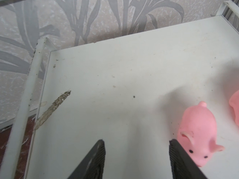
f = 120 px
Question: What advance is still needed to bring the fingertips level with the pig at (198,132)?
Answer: 0.8 centimeters.

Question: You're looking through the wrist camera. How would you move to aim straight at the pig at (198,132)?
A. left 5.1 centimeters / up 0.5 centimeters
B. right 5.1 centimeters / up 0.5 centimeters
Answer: B

